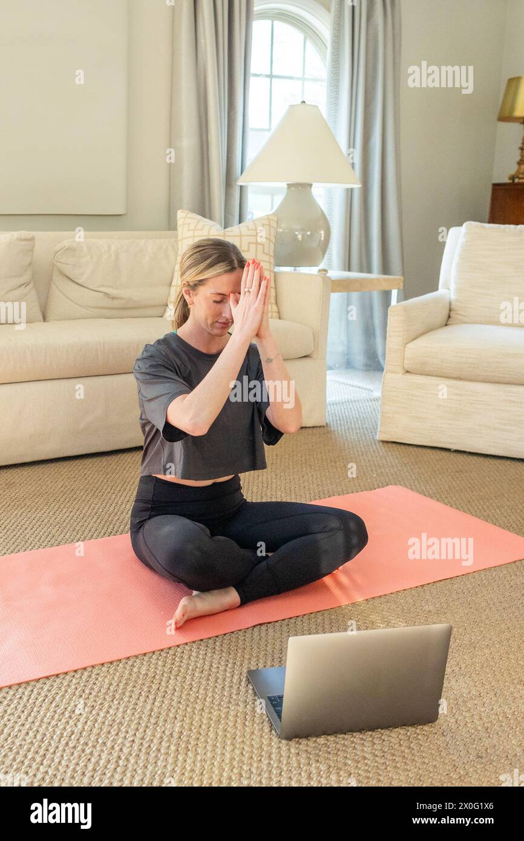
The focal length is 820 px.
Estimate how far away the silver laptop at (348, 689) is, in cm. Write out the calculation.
Endpoints: (247, 677), (448, 655)
Real size ≈ 34.1 cm
Apparent size = √((448 − 247)² + (677 − 655)²) = 202 px
Distance = focal length × real size ÷ apparent size = 820 × 34.1 ÷ 202 = 138.4 cm
